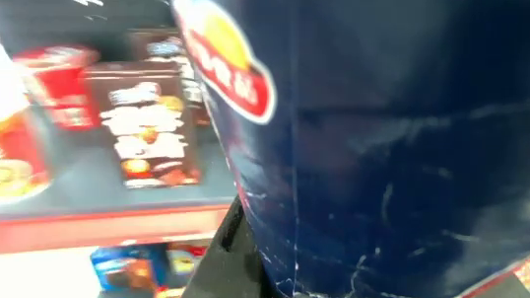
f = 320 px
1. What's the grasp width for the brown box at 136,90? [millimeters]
89 millimeters
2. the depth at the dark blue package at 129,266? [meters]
0.686 meters
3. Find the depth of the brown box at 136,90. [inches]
12.7 inches
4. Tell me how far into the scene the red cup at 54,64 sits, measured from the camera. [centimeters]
43.6 centimeters
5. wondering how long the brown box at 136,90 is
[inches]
5.8 inches
